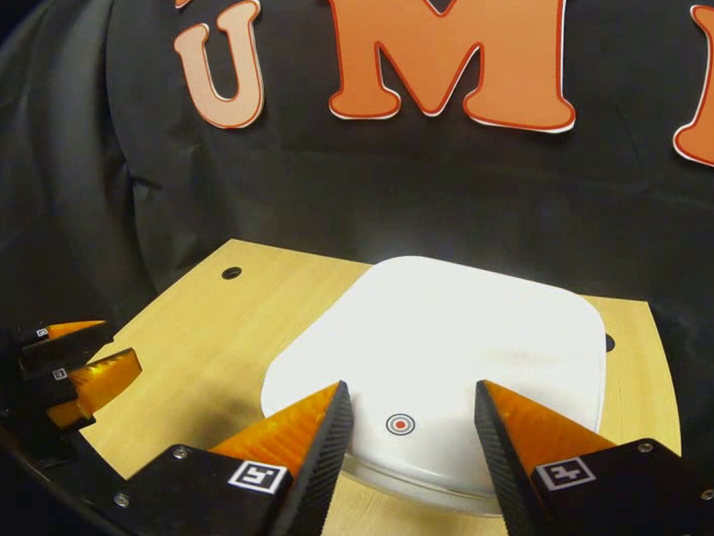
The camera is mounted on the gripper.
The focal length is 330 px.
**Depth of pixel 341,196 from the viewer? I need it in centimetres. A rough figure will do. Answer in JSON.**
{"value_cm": 59}

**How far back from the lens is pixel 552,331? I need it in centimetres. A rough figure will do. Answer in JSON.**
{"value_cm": 18}

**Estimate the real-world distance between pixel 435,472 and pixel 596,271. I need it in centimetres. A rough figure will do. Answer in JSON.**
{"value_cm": 52}

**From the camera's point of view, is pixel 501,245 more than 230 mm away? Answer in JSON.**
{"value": true}

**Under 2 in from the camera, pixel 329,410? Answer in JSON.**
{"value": false}

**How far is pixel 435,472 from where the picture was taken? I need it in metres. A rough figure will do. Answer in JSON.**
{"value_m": 0.12}

